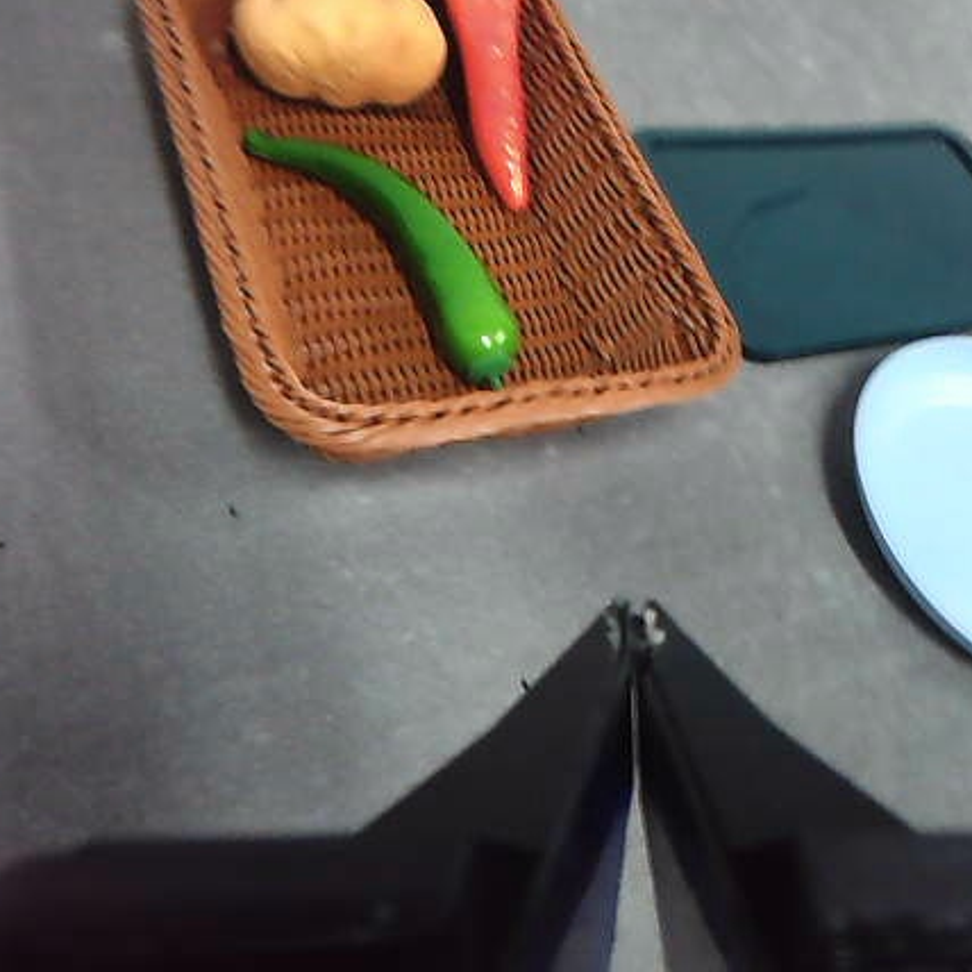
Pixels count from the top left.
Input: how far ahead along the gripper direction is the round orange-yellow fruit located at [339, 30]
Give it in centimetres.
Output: 36.7 centimetres
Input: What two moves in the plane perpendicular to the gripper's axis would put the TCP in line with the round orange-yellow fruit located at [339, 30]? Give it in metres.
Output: 0.128 metres to the left, 0.076 metres up
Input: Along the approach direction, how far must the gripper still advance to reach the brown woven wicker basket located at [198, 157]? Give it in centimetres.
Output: 27.5 centimetres
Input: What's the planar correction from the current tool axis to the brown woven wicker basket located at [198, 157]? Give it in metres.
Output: 0.159 metres to the left, 0.032 metres up
